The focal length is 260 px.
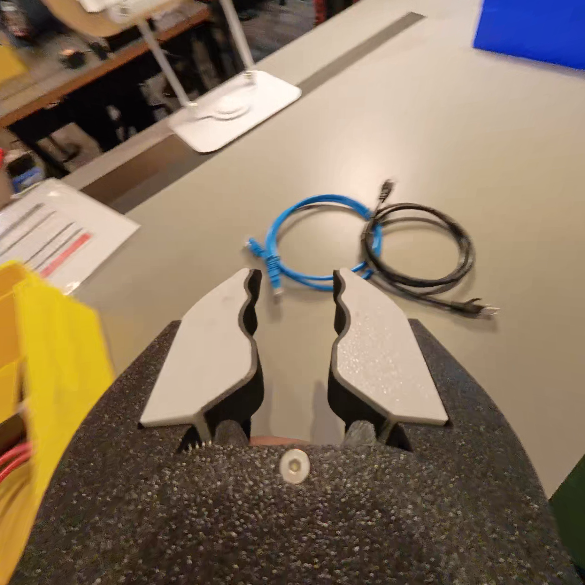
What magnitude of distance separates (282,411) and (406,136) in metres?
0.42

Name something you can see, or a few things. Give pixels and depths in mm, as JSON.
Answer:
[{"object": "beige bench", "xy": [455, 144], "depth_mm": 362}]

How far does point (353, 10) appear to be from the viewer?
600 millimetres

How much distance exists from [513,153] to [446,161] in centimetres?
8.3

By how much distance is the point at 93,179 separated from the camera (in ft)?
1.55

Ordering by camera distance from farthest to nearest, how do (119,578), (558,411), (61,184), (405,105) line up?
1. (61,184)
2. (405,105)
3. (558,411)
4. (119,578)

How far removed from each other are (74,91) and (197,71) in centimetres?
74.2

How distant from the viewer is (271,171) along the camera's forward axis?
402mm

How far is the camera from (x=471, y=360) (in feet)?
0.78

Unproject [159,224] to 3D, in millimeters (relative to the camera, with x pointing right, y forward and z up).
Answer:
(-201, 391, 102)

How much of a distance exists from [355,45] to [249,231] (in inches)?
19.58

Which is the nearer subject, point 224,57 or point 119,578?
point 119,578

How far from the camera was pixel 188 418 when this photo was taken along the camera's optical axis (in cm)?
6.2

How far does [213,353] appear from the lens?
0.260 feet

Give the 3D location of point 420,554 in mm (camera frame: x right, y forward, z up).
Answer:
(20, 39, -40)

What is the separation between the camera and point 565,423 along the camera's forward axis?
0.21 metres

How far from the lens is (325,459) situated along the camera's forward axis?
0.166 ft

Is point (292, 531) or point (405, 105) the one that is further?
point (405, 105)
